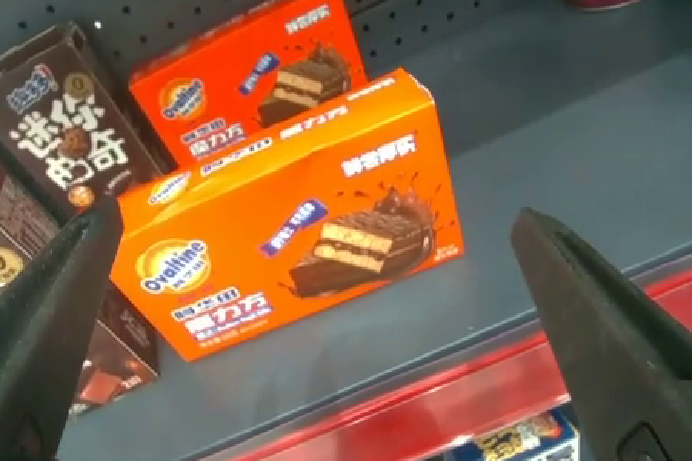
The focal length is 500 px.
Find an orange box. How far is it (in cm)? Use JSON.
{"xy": [305, 218], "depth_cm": 24.7}
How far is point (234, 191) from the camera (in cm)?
22.9
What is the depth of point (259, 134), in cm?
24.6
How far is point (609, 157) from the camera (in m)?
0.290
